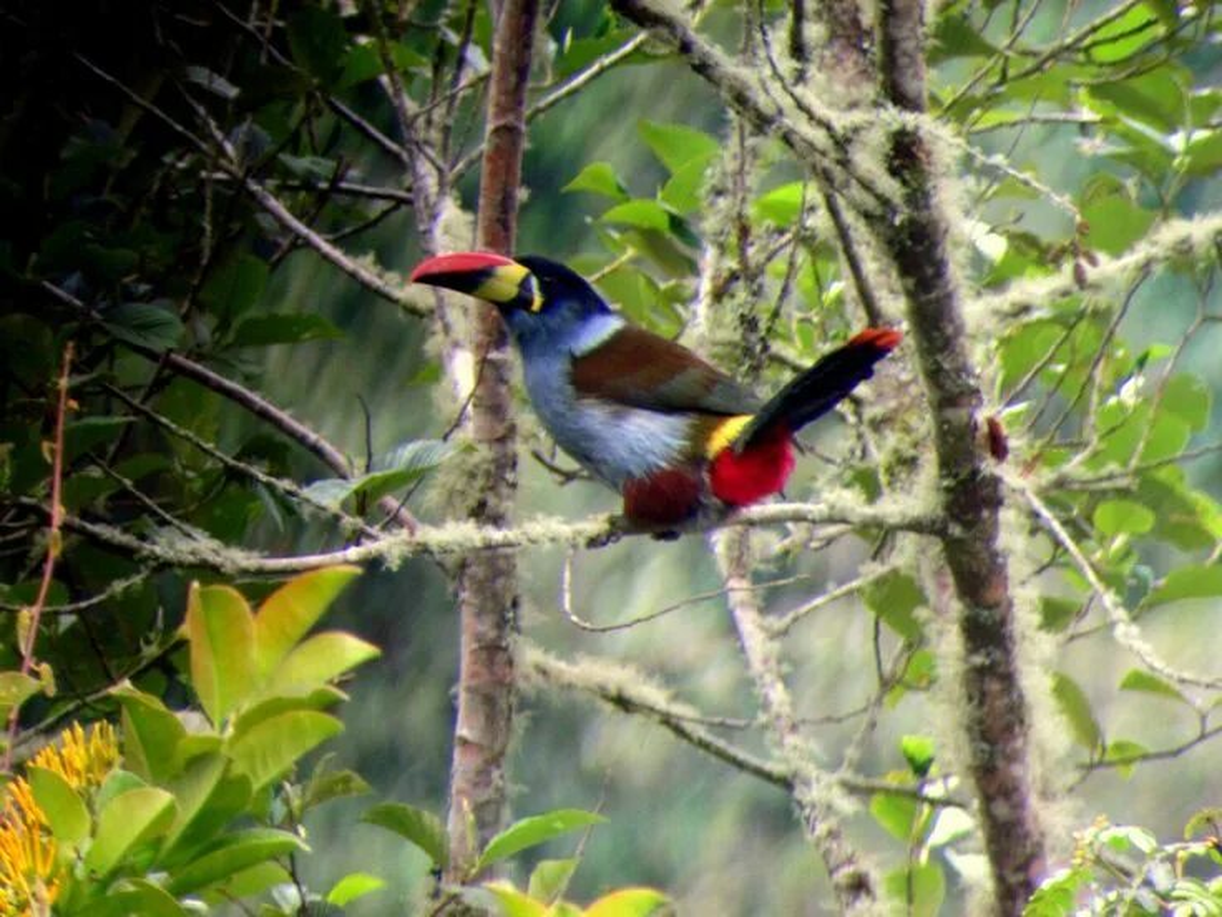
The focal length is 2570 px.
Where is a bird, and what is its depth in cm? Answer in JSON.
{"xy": [650, 391], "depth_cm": 235.1}
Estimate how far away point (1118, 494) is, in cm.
259.6
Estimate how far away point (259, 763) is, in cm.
173.6
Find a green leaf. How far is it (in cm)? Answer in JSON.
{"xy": [219, 648], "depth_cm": 172.3}
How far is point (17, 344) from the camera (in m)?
2.190
